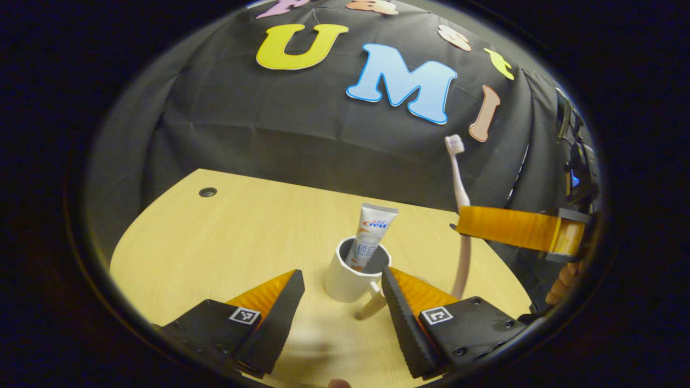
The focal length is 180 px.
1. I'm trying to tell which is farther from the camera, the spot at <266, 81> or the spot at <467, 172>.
spot at <467, 172>
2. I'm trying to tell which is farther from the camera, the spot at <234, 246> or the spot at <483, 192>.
spot at <483, 192>
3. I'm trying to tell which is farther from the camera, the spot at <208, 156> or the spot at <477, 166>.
spot at <477, 166>
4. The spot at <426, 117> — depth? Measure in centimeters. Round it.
42
